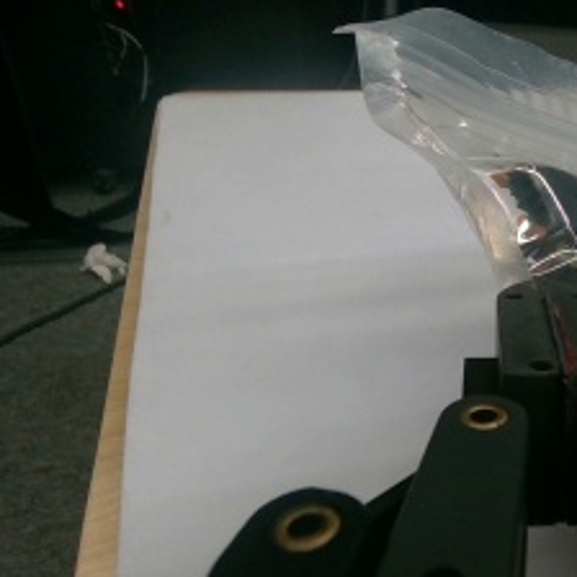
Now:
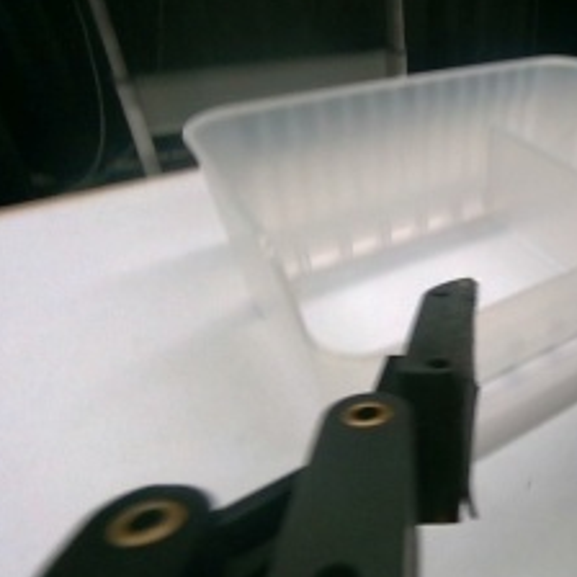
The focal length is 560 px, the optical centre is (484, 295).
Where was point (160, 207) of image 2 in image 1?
hidden
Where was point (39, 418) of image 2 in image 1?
hidden
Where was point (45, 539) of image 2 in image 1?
hidden
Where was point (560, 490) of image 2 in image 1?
out of view
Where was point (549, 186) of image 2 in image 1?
out of view
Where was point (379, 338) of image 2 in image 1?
out of view
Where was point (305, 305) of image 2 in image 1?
out of view
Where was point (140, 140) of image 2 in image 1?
hidden
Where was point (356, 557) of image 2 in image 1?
on the gripper
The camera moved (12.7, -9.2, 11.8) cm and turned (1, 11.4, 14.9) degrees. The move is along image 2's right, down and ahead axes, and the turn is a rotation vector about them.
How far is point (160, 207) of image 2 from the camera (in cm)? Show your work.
In image 1: hidden, so can't triangulate
Estimated depth ≈ 35.1 cm
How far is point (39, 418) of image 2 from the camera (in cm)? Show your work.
In image 1: hidden, so can't triangulate
Estimated depth ≈ 22.0 cm
